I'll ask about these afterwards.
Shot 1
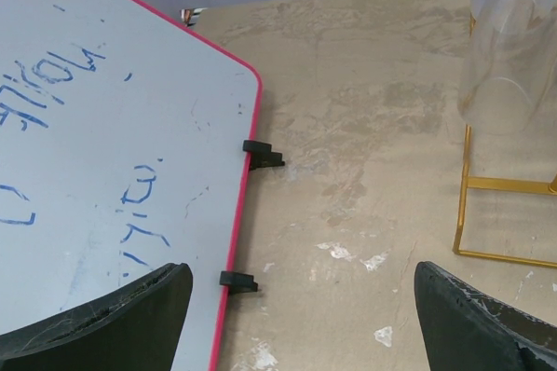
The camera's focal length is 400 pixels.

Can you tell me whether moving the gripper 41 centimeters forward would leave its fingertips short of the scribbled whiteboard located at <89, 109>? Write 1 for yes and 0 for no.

0

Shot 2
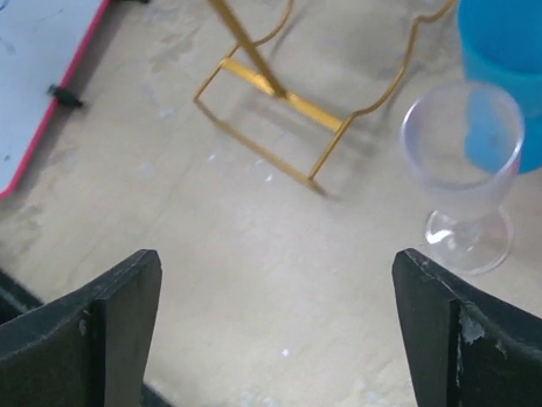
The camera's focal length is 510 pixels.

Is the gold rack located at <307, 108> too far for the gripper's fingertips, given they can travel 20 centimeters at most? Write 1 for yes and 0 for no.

1

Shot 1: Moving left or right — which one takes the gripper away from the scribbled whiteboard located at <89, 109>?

right

